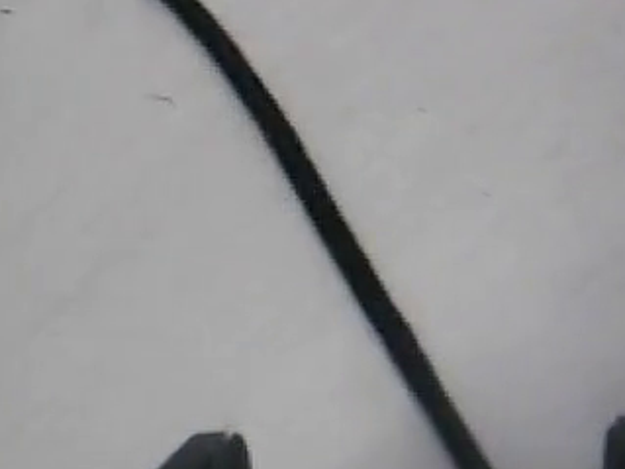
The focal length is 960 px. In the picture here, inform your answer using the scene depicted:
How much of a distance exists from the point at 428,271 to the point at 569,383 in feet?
0.121

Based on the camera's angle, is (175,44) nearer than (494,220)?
No

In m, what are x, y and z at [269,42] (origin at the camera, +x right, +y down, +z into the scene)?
(-0.009, -0.043, 0.224)

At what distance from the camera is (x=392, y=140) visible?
211 millimetres

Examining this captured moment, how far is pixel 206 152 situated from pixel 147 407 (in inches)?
2.23

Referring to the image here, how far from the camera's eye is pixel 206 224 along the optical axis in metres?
0.211

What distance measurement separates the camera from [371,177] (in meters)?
0.209

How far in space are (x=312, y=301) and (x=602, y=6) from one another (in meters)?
0.093

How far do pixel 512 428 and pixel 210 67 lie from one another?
10.5 centimetres

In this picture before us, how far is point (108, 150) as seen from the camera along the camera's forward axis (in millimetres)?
220

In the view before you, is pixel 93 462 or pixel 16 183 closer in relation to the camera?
pixel 93 462

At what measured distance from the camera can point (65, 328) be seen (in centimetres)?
20.7

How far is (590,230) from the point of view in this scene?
0.198 meters

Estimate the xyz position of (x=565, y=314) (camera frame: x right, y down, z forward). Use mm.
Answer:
(52, 16, 192)

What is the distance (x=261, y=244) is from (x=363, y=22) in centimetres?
5.7

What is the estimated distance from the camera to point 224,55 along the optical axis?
8.78 inches

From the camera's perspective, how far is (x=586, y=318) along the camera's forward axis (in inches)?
7.53

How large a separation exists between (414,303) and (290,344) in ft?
0.088

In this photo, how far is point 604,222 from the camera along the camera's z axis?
198 millimetres

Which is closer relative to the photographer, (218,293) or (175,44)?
(218,293)

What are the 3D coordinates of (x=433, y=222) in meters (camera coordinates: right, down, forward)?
(0.026, -0.003, 0.203)
